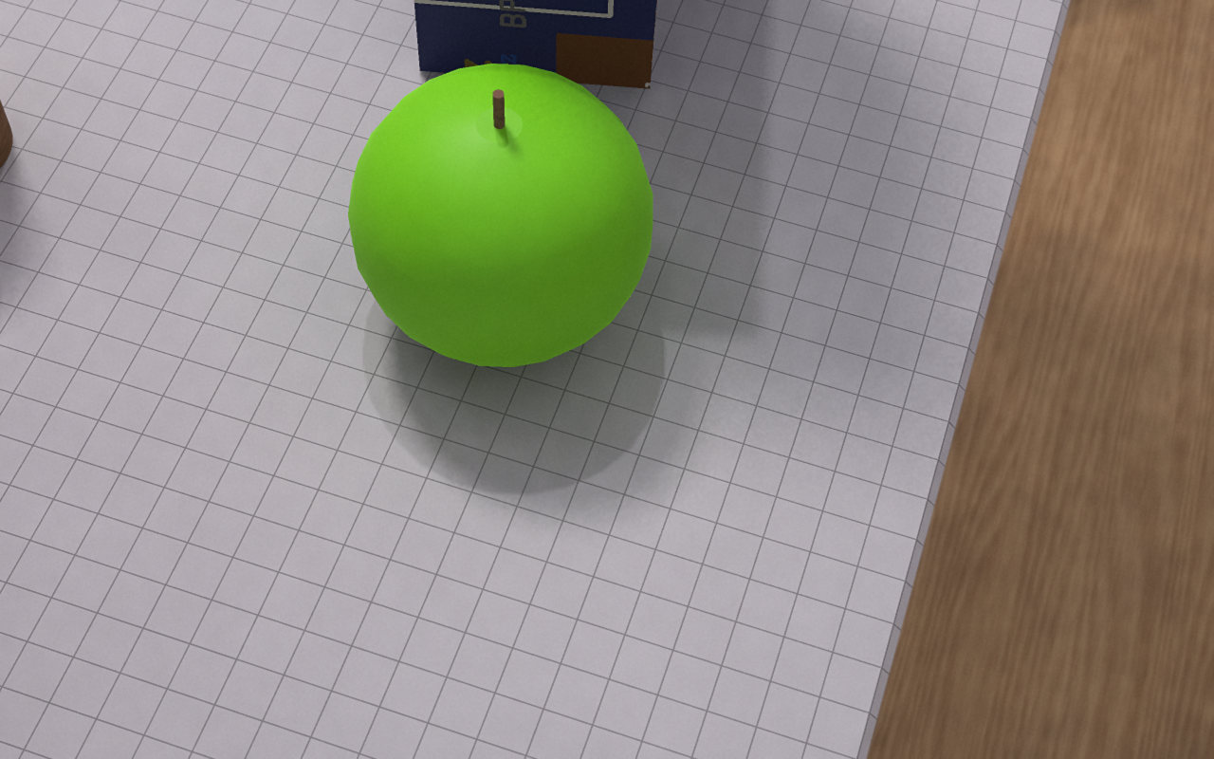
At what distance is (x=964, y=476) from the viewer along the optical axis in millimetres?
1270

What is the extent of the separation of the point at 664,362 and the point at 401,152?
87mm

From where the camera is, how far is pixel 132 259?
18.01 inches

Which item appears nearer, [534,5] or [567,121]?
[567,121]

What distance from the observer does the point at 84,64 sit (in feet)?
1.613

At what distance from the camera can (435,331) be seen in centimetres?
41.0

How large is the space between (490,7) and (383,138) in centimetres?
7.7

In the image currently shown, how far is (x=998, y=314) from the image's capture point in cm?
134.5

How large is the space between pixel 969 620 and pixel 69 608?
88.9 centimetres

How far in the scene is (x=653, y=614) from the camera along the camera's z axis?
410 millimetres

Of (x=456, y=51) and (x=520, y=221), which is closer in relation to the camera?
(x=520, y=221)

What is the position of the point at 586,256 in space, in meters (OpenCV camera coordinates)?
(-0.004, -0.027, 0.401)

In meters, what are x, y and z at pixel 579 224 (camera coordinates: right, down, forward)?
(-0.006, -0.034, 0.398)

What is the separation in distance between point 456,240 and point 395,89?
110 mm

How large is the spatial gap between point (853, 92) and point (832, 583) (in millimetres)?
149

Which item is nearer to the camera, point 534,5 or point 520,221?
point 520,221

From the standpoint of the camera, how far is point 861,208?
47.3cm

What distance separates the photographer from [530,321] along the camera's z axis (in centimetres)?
40.4

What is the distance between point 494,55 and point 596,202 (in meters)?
0.101

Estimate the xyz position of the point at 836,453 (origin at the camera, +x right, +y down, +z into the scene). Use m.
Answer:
(0.055, 0.018, 0.433)

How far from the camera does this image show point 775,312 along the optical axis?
0.455 metres
